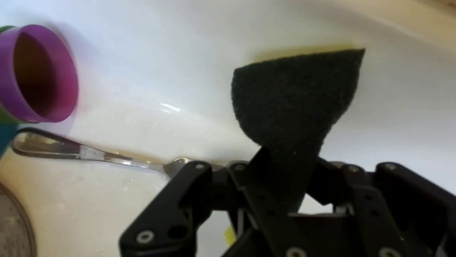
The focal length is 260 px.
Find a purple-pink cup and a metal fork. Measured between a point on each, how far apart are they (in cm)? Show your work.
Purple-pink cup: at (67, 86), depth ≈ 24.0 cm
Metal fork: at (117, 158), depth ≈ 23.9 cm
Gap across the image ≈ 8.1 cm
Depth gap = 24.0 − 23.9 = 0.1 cm
Total distance = √(gap across the image² + depth gap²) = √(8.1² + 0.1²) = 8.1 cm
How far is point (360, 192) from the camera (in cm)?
9.9
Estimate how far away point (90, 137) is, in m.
0.242
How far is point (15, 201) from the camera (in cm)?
21.9
